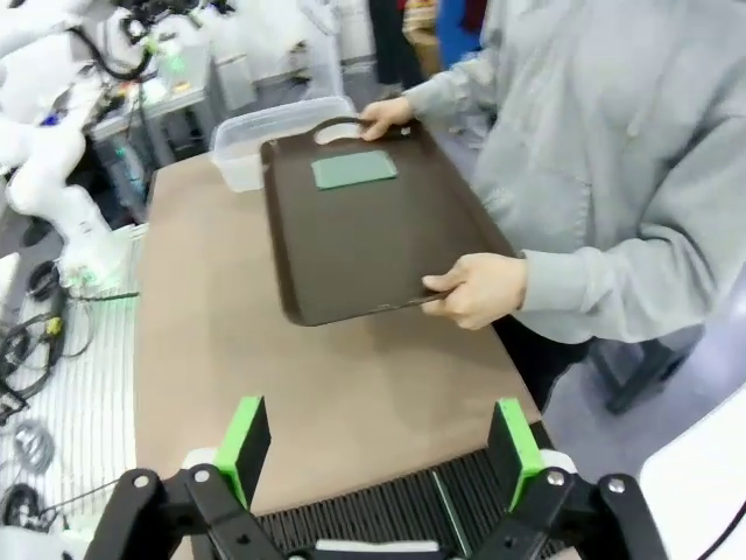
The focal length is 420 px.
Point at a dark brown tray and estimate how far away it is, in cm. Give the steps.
Pixel: (356, 247)
Edge pixels: (271, 233), (471, 191)
Apparent span = sqrt((471 - 271)**2 + (233 - 191)**2) = 204 px
Actual span ~ 28.3 cm
Depth = focal length * actual span / apparent span = 420 * 28.3 / 204 = 58.3 cm
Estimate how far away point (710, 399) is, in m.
1.297
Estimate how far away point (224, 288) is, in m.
0.736
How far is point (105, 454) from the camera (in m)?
0.679
